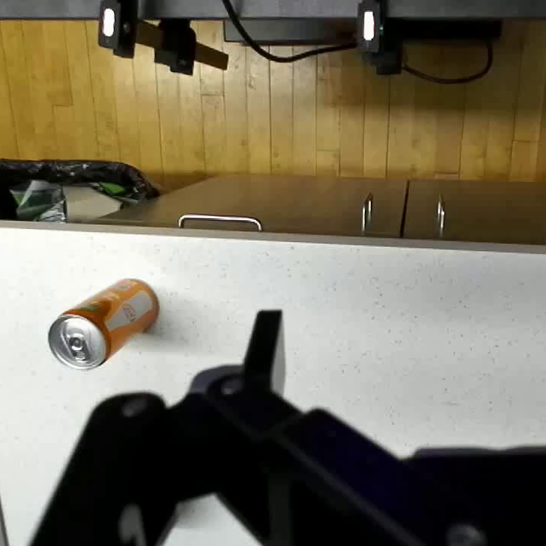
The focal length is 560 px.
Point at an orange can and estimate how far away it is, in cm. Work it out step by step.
Location: (92, 328)
Edge pixels: (56, 356), (152, 291)
Apparent size = sqrt((152 - 56)**2 + (356 - 291)**2) = 116 px
Actual size ~ 10.9 cm
Depth = focal length * actual size / apparent size = 560 * 10.9 / 116 = 52.6 cm
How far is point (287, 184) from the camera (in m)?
1.16
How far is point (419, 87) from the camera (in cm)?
127.9
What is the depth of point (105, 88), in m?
1.39
